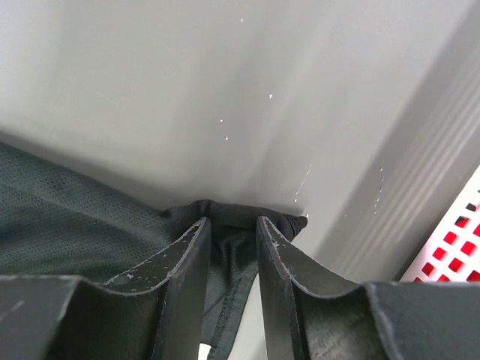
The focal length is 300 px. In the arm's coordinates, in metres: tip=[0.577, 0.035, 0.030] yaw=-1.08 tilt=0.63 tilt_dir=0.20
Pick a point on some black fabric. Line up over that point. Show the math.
Black fabric: at (67, 224)
Going straight down, the gripper lands at: (231, 219)
Offset right in the image ≈ -0.078 m
Offset up in the image ≈ 0.002 m
Image right, in the arm's axes = (cos(yaw), sin(yaw)) = (cos(-1.08), sin(-1.08)) = (0.471, -0.882)
Image up, in the arm's axes = (-sin(yaw), cos(yaw)) = (0.882, 0.471)
Move = offset right × image right + offset up × image up = -0.078 × (0.471, -0.882) + 0.002 × (0.882, 0.471) = (-0.035, 0.070) m
Target = tip + move = (0.577, 0.035) + (-0.035, 0.070) = (0.542, 0.105) m
Distance to move = √((-0.035)² + 0.070²) = 0.078 m
Already lined up (within 0.02 m)? 0.078 ≥ 0.02, so no
